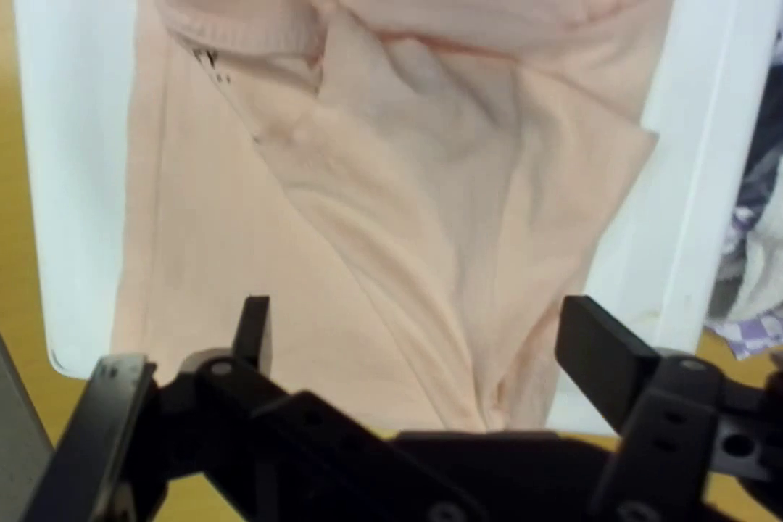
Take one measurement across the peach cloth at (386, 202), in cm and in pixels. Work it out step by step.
Actual size ≈ 25.1 cm
Opposite edges: (127, 183), (609, 220)
Size in the image = √((609 − 127)² + (220 − 183)²) = 483 px
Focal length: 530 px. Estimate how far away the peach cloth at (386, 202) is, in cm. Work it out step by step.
Depth = focal length × actual size ÷ size in the image = 530 × 25.1 ÷ 483 = 27.5 cm
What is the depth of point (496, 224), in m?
0.275
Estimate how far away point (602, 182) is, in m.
0.263
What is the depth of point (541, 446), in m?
0.094
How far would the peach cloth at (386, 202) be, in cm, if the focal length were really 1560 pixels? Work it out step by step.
Depth = focal length × actual size ÷ size in the image = 1560 × 25.1 ÷ 483 = 81.1 cm
